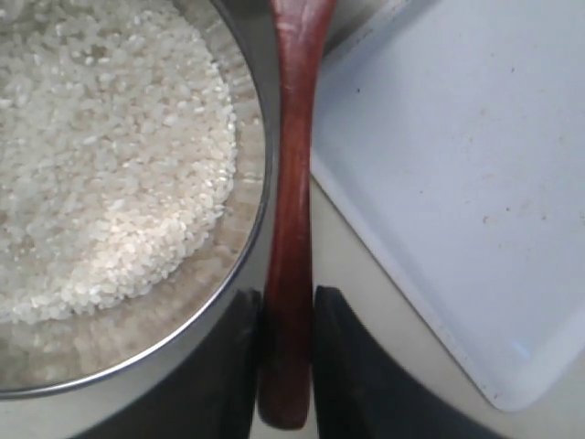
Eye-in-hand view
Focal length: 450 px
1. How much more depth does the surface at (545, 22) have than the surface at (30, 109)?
approximately 10 cm
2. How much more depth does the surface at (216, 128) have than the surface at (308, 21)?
approximately 5 cm
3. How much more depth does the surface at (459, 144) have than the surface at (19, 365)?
approximately 9 cm
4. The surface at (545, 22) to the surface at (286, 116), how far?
approximately 21 cm
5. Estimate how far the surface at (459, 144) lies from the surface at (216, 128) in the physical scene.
approximately 14 cm
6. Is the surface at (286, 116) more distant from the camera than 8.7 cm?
yes
